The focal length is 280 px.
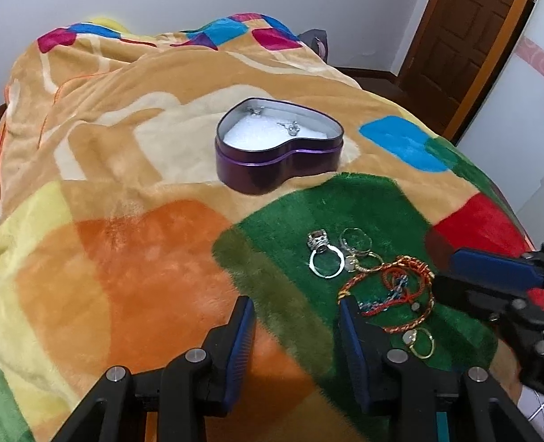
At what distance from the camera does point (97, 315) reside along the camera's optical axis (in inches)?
3.80

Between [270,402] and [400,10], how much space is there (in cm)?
227.7

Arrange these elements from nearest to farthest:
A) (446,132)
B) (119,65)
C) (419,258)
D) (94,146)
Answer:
(419,258) → (94,146) → (119,65) → (446,132)

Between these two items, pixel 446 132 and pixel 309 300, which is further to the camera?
pixel 446 132

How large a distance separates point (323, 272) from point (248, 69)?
275 mm

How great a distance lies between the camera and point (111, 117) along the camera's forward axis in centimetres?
23.8

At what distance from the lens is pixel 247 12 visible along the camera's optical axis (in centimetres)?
116.7

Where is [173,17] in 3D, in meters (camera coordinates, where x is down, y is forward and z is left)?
(-1.013, 1.031, 0.515)

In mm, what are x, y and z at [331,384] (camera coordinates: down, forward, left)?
(76, 110, -26)

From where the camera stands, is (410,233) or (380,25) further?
(380,25)

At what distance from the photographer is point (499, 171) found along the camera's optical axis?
85.0cm

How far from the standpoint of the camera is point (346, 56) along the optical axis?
65.38 inches

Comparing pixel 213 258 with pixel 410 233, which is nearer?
pixel 213 258

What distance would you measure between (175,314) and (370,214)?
0.146 meters

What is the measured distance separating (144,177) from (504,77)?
126.6cm

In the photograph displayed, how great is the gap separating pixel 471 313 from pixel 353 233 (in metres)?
0.095

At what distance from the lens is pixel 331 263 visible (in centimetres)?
16.2

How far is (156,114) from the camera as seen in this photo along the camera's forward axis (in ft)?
0.822

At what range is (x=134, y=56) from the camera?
416mm

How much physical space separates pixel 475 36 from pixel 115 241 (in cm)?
206.7

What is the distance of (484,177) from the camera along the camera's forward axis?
0.273m

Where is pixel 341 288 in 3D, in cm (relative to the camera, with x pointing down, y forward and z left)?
(3.8, 15.1, -4.0)

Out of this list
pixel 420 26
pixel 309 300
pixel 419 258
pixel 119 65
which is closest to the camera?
pixel 309 300
